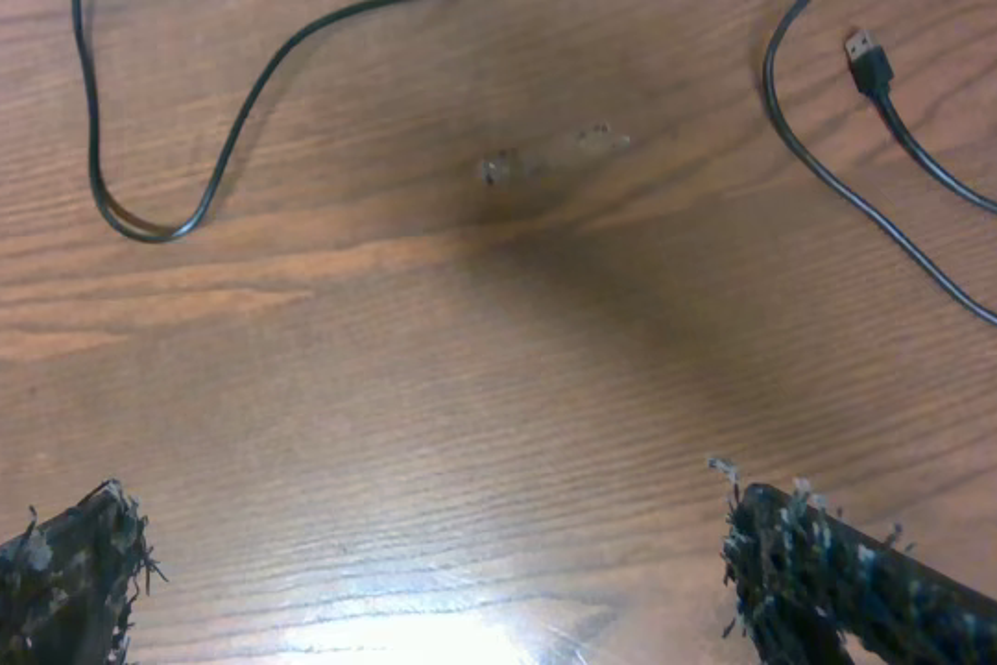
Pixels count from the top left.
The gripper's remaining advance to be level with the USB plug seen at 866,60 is 0.259 m.
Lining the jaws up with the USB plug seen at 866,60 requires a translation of 0.226 m to the right and 0.071 m up.
